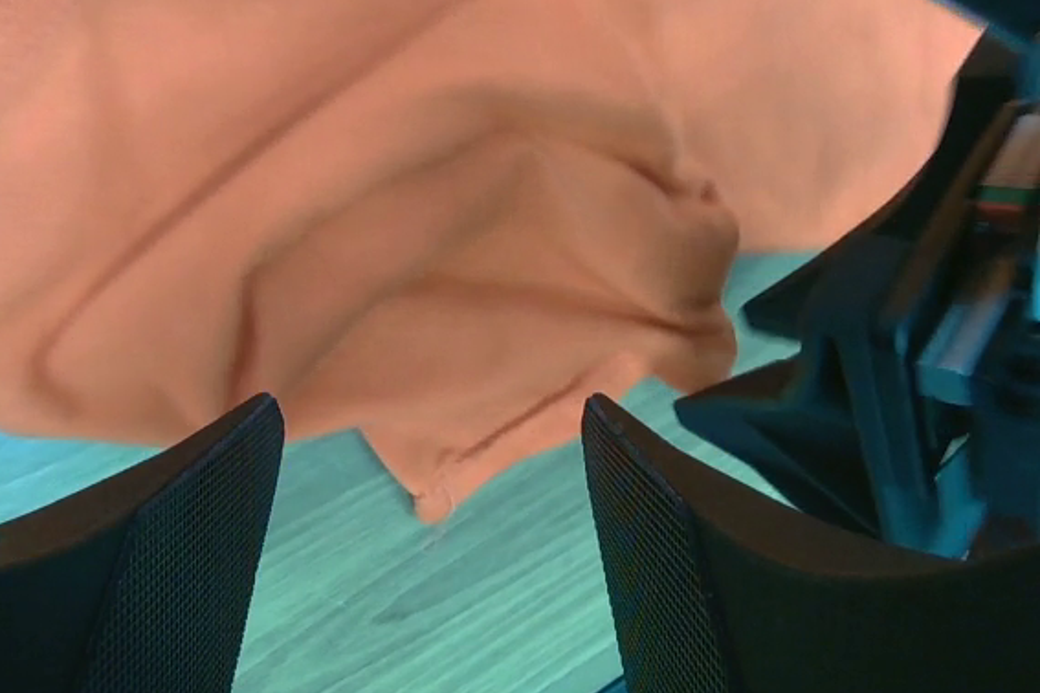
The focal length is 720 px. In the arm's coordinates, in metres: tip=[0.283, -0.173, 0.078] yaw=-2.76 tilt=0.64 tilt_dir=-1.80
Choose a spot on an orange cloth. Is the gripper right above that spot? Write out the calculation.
Orange cloth: pixel (409, 153)
Spot straight below the gripper: (351, 316)
Error right in the image ≈ 0.018 m
Error up in the image ≈ 0.044 m
Image right, in the arm's axes = (cos(yaw), sin(yaw)) = (cos(-2.76), sin(-2.76)) = (-0.928, -0.372)
Image up, in the arm's axes = (-sin(yaw), cos(yaw)) = (0.372, -0.928)
Move = error right × image right + error up × image up = 0.018 × (-0.928, -0.372) + 0.044 × (0.372, -0.928) = (0.000, -0.048) m
New position = tip + move = (0.283, -0.173) + (0.000, -0.048) = (0.283, -0.221) m
Length of the move = √(0.000² + (-0.048)²) = 0.048 m
Lined up (within 0.02 m)? 0.048 ≥ 0.02, so no
